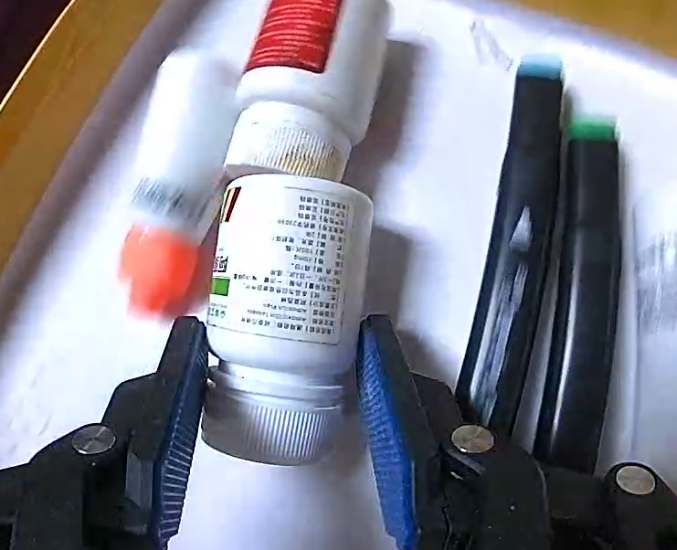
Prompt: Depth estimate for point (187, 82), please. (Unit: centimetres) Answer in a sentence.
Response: The distance between the lens and point (187, 82) is 13.7cm.

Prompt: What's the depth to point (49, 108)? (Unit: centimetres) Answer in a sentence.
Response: Point (49, 108) appears at a camera distance of 15.0cm.

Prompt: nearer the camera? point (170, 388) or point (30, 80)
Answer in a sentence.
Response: Of point (30, 80) and point (170, 388), the one nearer the lens is point (170, 388).

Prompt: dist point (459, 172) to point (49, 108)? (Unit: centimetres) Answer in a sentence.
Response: As the crow flies, point (459, 172) to point (49, 108) is 12.2cm.

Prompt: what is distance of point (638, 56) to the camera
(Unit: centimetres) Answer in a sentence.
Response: In this image, the depth of point (638, 56) is roughly 12.6cm.

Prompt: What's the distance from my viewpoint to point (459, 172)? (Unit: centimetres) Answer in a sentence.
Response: From where the picture was taken, point (459, 172) is about 13.7cm away.

